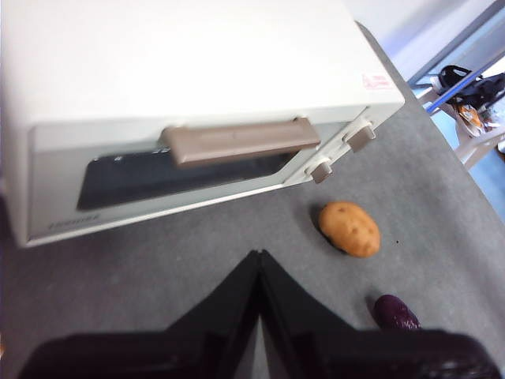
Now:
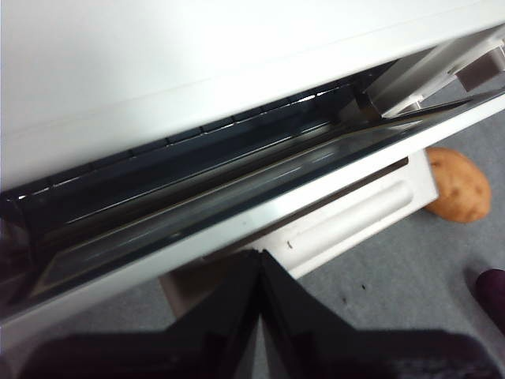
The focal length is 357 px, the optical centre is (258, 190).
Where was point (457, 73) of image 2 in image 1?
[348, 141]
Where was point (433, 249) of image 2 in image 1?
[342, 277]
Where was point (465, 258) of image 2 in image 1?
[366, 288]
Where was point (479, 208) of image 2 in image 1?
[371, 243]
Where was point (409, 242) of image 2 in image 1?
[325, 270]
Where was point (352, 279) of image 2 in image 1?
hidden
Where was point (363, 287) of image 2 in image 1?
hidden
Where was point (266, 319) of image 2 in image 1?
on the gripper
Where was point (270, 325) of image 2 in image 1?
on the gripper
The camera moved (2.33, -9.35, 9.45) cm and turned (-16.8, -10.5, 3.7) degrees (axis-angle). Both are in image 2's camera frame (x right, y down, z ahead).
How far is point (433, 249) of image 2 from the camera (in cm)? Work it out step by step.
Same point in image 1: (342, 277)
Lens distortion: small
With the camera's turn undone = (342, 277) rotated by (16.8, 10.5, -3.7) degrees = (414, 165)
Shift in y = 165 - 249 = -84 px
Pixels from centre = 165 - 190 = -25 px
Depth = (focal length * move down - pixels from centre * move ahead) / shift = (357 * (-9.35) - (-25) * 9.45) / (-84) = (-3337.95 - (-236.25)) / (-84) = -3101.7 / (-84) = 36.9 cm
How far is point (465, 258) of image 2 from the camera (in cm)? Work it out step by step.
Same point in image 1: (366, 288)
Lens distortion: small
With the camera's turn undone = (366, 288) rotated by (16.8, 10.5, -3.7) degrees = (441, 174)
Shift in y = 174 - 258 = -84 px
Pixels from centre = 174 - 190 = -16 px
Depth = (focal length * move down - pixels from centre * move ahead) / shift = (357 * (-9.35) - (-16) * 9.45) / (-84) = (-3337.95 - (-151.2)) / (-84) = -3186.75 / (-84) = 37.9 cm
